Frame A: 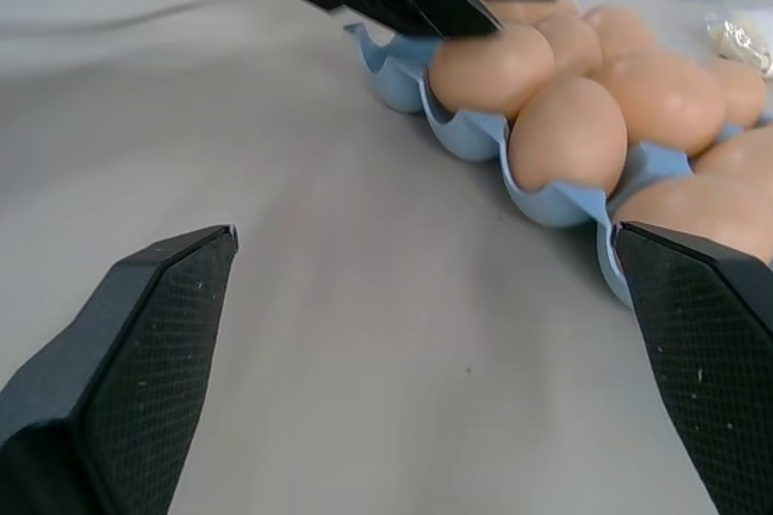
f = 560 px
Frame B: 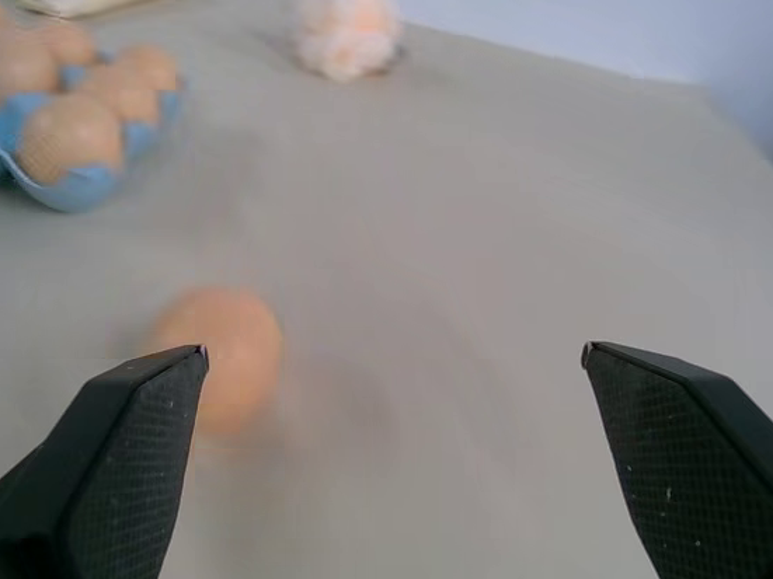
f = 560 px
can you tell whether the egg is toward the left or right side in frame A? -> right
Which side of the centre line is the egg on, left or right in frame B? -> left
